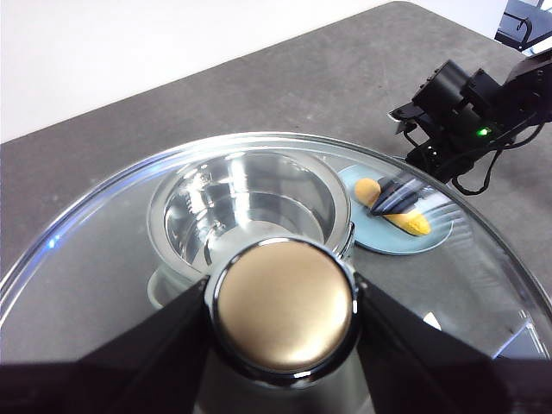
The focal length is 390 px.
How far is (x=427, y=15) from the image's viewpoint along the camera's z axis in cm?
107.1

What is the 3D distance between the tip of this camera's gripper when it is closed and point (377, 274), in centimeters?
44.1

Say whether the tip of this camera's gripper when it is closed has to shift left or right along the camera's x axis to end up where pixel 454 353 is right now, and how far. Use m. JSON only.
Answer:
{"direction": "right", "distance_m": 0.035}

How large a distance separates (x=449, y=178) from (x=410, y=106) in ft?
0.393

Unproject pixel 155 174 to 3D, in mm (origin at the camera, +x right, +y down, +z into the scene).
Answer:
(-64, -17, 197)

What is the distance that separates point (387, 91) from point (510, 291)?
0.736 meters

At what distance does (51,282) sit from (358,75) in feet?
2.354

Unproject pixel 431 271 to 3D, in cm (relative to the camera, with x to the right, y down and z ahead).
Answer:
(20.9, 8.9, 54.9)

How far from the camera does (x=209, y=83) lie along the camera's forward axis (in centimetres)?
87.1

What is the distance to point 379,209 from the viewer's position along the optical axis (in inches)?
23.13

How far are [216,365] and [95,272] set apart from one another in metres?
0.522

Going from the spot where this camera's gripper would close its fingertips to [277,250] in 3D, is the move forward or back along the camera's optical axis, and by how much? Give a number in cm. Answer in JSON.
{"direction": "back", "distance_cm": 2.3}

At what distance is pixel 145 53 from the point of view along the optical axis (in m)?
0.807

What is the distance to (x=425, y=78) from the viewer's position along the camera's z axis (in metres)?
0.865

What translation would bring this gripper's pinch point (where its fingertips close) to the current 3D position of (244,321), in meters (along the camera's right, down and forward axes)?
(-0.009, 0.002, -0.035)

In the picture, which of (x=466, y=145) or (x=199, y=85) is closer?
(x=466, y=145)

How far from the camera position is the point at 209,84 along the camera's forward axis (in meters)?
0.868

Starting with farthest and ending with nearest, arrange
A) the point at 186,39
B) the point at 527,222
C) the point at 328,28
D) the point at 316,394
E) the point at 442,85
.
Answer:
the point at 328,28 → the point at 186,39 → the point at 527,222 → the point at 442,85 → the point at 316,394

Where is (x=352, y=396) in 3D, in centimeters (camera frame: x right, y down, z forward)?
(2.5, 6.8, 14.1)

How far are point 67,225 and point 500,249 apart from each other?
0.638 ft

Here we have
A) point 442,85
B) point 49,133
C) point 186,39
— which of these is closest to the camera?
point 442,85

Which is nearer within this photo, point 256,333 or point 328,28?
point 256,333

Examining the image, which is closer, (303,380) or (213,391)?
(303,380)

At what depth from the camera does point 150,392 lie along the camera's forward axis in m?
0.080

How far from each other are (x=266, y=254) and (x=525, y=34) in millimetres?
2108

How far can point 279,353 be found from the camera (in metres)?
0.094

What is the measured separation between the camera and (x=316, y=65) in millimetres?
910
